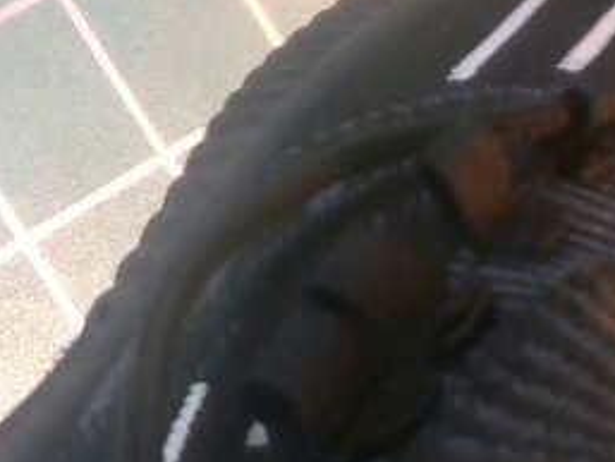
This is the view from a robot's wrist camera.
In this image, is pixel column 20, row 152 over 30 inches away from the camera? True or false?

false

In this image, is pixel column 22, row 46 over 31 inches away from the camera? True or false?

false

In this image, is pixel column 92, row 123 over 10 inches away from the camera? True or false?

true

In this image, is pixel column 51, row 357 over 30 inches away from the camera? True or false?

false

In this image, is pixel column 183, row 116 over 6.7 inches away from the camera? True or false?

true

